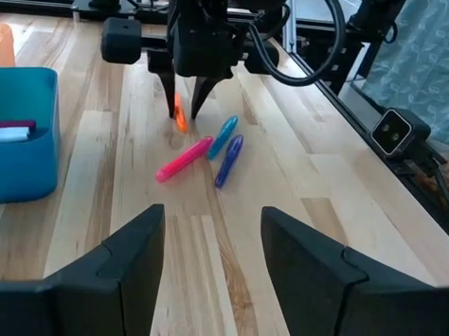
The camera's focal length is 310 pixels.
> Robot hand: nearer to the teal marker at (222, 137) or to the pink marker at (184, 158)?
The pink marker
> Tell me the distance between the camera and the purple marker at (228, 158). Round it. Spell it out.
Thirty-three centimetres
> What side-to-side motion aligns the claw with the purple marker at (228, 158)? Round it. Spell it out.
Three centimetres to the right
